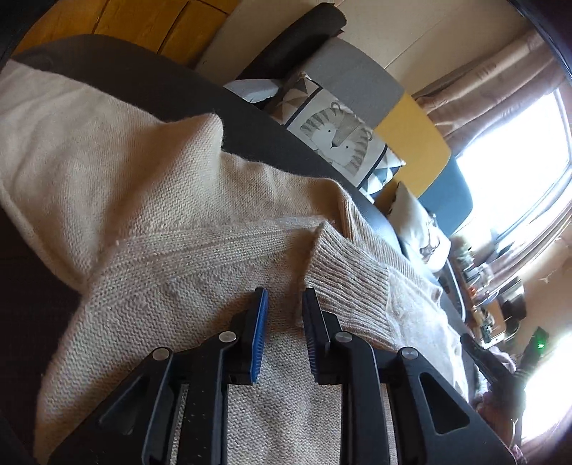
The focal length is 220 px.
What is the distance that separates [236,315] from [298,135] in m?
0.664

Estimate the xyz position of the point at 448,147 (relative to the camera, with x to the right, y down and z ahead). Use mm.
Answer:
(772, -422, 736)

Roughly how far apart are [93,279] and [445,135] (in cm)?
127.8

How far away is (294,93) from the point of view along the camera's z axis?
0.615 meters

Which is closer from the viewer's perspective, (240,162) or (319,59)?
(240,162)

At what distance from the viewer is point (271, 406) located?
0.081m

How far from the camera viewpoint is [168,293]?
8.7cm

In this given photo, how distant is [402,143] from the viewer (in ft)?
2.420

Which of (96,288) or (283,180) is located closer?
(96,288)

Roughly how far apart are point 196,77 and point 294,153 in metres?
0.204

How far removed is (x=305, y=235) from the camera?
164 mm

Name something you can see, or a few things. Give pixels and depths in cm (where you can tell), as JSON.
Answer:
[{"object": "bright window", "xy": [511, 150]}, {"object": "cream knitted sweater", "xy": [142, 186], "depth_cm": 10.1}, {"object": "black table", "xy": [250, 118], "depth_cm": 26.2}]

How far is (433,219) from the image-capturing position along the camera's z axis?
0.844 metres

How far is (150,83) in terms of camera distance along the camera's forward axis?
0.175 metres

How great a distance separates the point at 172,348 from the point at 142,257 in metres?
0.042

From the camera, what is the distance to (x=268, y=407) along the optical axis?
0.264 ft

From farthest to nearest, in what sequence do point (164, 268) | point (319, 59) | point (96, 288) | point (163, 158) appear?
point (319, 59) > point (163, 158) > point (164, 268) > point (96, 288)

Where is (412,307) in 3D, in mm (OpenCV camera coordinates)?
(141, 74, 200)
